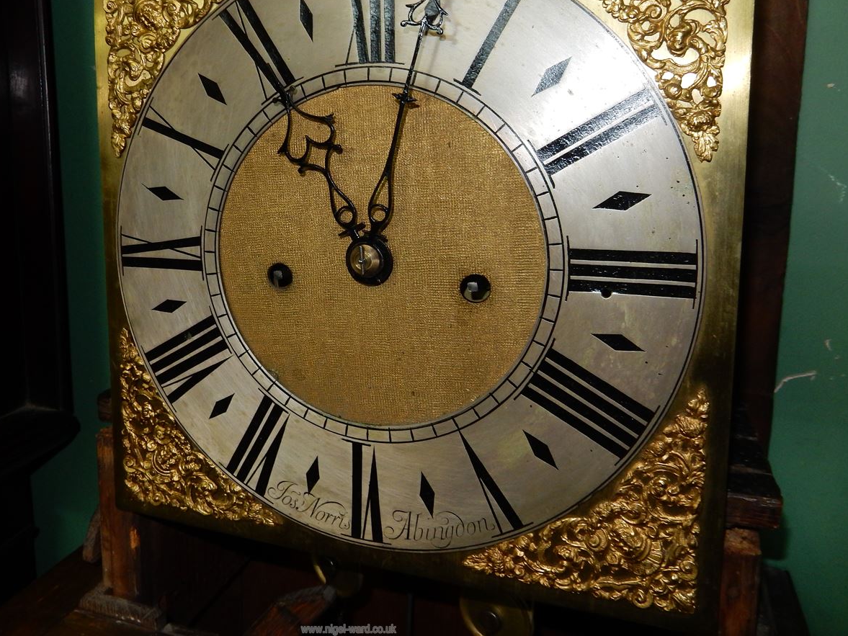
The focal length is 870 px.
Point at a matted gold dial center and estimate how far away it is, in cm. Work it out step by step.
Position in the image: (424, 280)
Opposite edges: (321, 96), (442, 414)
Size in the image = √((442 − 321)² + (414 − 96)²) = 340 px
Real size ≈ 13.7 cm
Distance from the camera = focal length × real size ÷ size in the image = 870 × 13.7 ÷ 340 = 35.1 cm
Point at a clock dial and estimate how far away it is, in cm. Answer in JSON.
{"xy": [470, 241], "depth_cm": 33.7}
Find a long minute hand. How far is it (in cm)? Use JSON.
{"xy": [405, 99], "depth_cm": 33.4}
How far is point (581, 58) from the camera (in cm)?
31.6
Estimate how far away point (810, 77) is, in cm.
38.5
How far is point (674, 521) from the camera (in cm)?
32.4
